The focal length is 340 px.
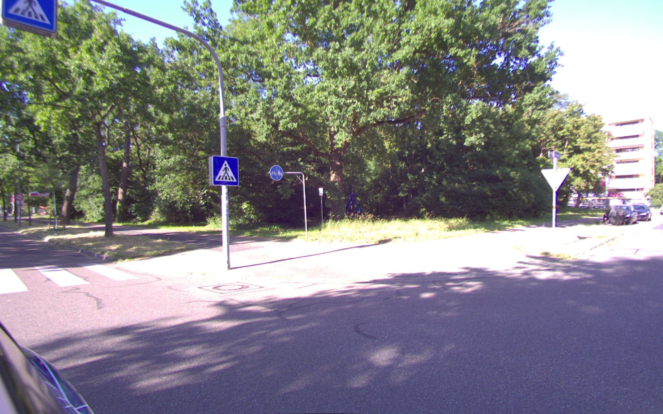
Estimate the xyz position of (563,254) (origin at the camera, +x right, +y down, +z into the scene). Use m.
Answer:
(7.26, 1.46, 10.55)

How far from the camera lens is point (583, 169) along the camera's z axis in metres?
34.5

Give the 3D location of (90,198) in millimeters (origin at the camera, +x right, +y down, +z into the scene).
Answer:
(-27447, -789, 40158)

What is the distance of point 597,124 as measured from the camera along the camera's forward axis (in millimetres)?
36473

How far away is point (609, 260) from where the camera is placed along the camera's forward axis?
9.77m

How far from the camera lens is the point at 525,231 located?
18.2m

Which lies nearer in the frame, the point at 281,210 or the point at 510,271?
the point at 510,271

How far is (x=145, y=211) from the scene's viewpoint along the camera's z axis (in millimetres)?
34746

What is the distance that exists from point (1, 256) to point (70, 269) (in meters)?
5.92

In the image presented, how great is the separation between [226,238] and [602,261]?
48.5 ft

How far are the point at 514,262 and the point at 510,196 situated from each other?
19014 mm

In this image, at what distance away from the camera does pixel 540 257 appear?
1026cm

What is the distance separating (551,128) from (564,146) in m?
3.23

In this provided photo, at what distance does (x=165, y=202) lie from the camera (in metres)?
28.8

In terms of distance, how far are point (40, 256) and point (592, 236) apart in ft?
74.3

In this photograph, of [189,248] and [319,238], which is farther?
[319,238]

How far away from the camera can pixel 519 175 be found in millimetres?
26825

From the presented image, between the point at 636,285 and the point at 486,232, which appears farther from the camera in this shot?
the point at 486,232

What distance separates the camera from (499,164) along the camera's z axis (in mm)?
31341

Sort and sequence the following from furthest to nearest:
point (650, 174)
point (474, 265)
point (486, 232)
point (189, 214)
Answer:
point (650, 174), point (189, 214), point (486, 232), point (474, 265)

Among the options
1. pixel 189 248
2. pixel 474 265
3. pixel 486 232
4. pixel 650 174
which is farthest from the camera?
pixel 650 174

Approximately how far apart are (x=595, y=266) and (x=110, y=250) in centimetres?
1540

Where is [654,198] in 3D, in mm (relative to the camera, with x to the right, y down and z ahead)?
(60803, -1399, 63847)
